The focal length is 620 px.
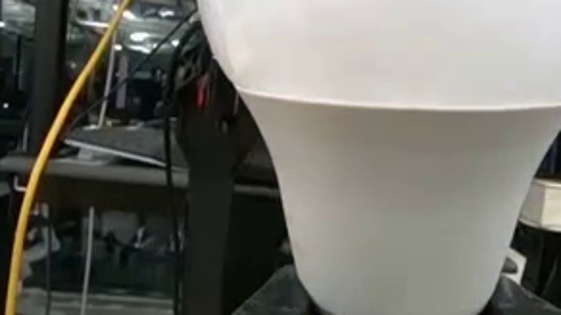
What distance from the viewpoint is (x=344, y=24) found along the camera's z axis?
70 mm

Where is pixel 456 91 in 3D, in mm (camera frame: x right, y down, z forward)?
(20, -7, 69)

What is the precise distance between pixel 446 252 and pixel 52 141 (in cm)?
90.5

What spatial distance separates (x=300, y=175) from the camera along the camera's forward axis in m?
0.08

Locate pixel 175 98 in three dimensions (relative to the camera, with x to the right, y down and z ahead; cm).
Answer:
(-8.7, -4.9, 53.3)

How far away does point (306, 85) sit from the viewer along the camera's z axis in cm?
7.3

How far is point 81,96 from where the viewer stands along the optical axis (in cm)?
99.9

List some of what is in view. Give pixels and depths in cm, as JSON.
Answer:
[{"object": "lightbulb", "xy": [421, 66], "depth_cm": 6.9}]

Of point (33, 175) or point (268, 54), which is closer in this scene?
point (268, 54)

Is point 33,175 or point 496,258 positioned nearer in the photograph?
point 496,258

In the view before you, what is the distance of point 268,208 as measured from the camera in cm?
93.4

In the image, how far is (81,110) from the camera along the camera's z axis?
3.437ft

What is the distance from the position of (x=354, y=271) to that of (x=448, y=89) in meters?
0.03

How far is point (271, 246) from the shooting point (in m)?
0.95

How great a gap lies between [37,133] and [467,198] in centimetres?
102.5

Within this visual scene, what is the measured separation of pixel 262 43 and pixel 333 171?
0.02 m

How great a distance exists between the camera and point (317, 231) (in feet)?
0.27
